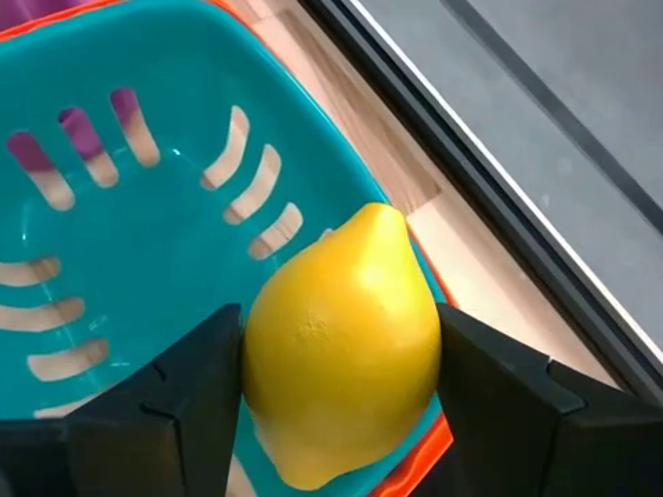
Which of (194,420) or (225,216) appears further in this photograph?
(225,216)

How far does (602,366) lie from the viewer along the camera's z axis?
286mm

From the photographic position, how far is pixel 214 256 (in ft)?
0.849

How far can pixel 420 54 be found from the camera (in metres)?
1.492

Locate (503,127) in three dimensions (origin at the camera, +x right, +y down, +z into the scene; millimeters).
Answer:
(547, -387, 1472)

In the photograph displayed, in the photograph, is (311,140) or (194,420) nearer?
(194,420)

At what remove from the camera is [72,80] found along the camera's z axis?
0.679 feet

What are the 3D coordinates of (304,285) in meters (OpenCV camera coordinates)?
(-0.006, 0.007, 0.090)

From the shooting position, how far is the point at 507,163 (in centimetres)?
143.2

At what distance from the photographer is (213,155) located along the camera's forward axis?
0.267 m

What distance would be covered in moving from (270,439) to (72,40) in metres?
0.193

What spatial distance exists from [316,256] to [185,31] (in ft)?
0.588

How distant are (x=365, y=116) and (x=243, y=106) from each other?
103mm

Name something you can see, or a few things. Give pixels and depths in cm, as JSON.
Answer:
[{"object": "glossy yellow plastic lemon", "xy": [340, 344], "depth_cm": 8.5}]

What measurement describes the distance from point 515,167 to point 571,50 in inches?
22.88

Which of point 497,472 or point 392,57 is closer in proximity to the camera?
point 497,472

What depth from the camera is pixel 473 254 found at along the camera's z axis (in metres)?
0.294

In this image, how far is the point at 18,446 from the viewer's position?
33mm
